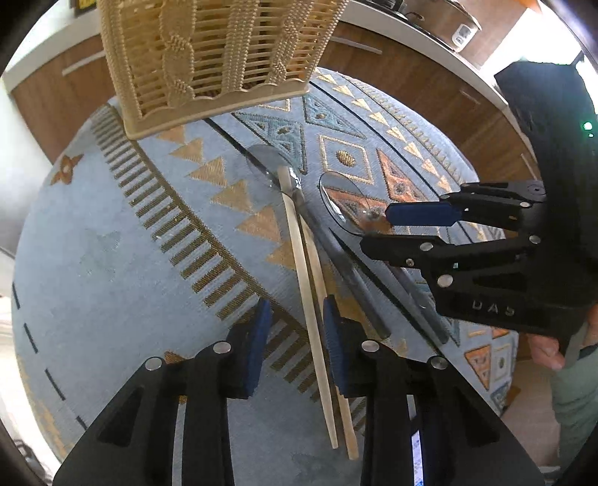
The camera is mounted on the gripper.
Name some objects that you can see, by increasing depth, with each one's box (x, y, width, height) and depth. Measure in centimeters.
- wooden chopstick: [300, 218, 59, 242]; 11.8 cm
- wooden chopstick: [278, 166, 60, 283]; 14.1 cm

